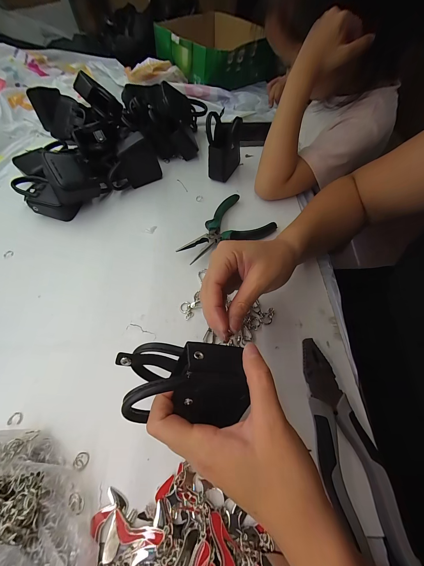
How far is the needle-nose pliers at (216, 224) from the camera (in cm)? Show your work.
Edge pixels: (236, 194), (181, 251)
Real size across the line of sight ≈ 12.4 cm
Apparent size = √((236 − 181)² + (251 − 194)²) = 79 px
Focal length ≈ 230 px
Depth = focal length × real size / apparent size = 230 × 12.4 / 79 = 36.1 cm
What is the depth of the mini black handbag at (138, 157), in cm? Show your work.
Edge pixels: (135, 132), (135, 189)
Real size across the line of sight ≈ 10.2 cm
Apparent size = 189 − 132 = 57 px
Depth = focal length × real size / apparent size = 230 × 10.2 / 57 = 41.2 cm
